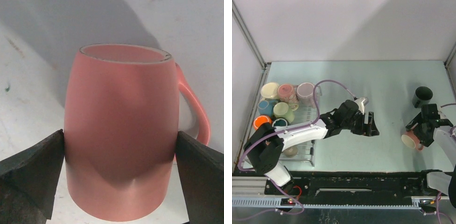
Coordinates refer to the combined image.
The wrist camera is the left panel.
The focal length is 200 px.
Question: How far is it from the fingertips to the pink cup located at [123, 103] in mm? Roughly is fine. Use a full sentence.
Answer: Distance from the claw tips to the pink cup located at [123, 103] is estimated at 51 mm.

